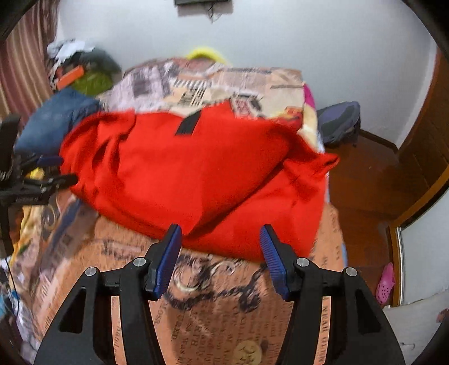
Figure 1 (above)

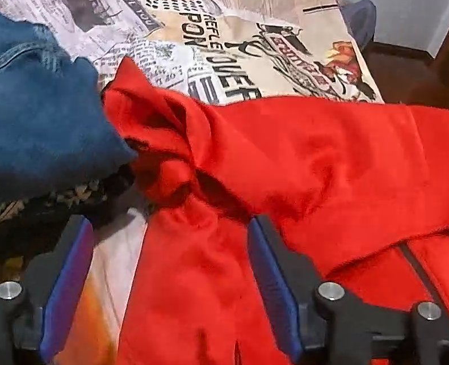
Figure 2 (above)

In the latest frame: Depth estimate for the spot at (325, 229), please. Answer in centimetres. approx. 28.7 cm
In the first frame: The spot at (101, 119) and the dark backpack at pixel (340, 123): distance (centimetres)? approx. 133.1 cm
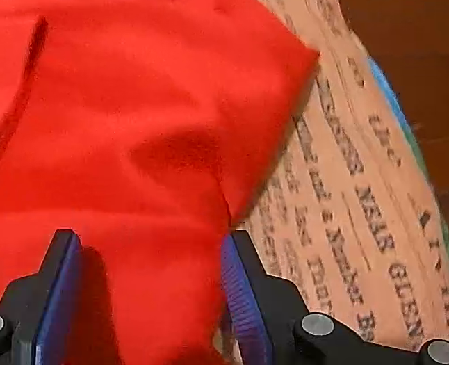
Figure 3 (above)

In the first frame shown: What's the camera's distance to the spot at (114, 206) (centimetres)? approx. 20.0 cm
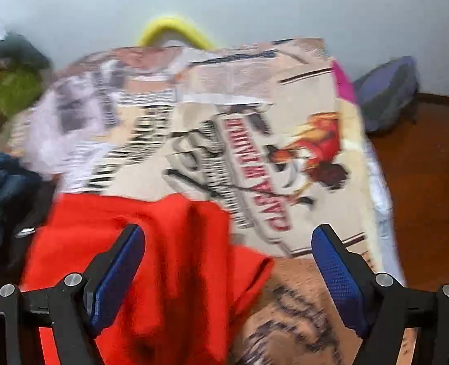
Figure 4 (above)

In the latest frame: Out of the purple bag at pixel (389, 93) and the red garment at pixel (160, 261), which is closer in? the red garment
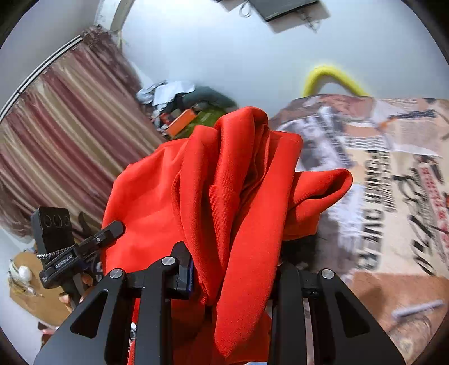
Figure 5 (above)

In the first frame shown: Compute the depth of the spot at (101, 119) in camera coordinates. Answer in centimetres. approx. 27.8 cm
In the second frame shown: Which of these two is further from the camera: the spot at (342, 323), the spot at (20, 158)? the spot at (20, 158)
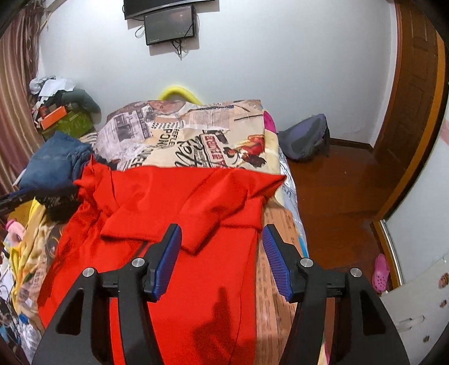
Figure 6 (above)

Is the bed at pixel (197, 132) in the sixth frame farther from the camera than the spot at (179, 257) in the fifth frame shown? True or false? true
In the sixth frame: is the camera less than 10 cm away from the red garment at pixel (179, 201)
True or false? false
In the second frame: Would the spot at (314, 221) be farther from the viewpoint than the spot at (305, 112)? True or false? false
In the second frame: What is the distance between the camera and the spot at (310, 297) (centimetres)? approx. 8.2 cm
